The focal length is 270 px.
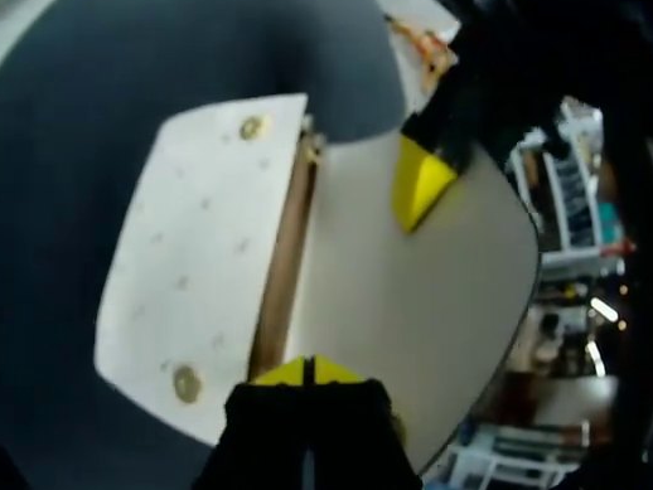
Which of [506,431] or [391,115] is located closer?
[391,115]

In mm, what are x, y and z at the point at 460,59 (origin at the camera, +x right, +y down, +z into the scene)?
(61, -83, 88)

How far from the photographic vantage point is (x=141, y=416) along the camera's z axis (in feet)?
0.507

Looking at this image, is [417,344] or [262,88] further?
[262,88]

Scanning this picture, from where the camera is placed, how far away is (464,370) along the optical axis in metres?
0.079

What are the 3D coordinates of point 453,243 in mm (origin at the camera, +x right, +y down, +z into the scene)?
(53, -1, 104)

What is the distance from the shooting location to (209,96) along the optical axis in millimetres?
237

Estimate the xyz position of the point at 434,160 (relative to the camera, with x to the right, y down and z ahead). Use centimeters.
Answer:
(4.6, -3.6, 10.3)

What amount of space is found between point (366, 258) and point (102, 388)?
231 millimetres

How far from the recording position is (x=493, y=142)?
0.319ft

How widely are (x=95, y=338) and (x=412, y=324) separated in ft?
0.746

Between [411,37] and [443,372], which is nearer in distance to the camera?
[443,372]

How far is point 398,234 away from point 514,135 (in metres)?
0.077

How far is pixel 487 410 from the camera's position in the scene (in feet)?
8.820

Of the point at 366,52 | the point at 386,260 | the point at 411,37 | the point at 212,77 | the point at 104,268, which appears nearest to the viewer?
the point at 386,260

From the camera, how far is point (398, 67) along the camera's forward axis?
1.744ft

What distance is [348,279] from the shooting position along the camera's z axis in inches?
5.70

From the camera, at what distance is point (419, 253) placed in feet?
0.386

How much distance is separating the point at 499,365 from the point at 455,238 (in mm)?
54

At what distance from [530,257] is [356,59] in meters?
0.498

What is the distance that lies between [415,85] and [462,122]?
288.7 cm

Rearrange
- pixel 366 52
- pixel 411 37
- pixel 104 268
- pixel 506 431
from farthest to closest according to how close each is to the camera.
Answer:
1. pixel 411 37
2. pixel 506 431
3. pixel 366 52
4. pixel 104 268

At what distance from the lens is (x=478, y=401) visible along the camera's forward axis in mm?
69
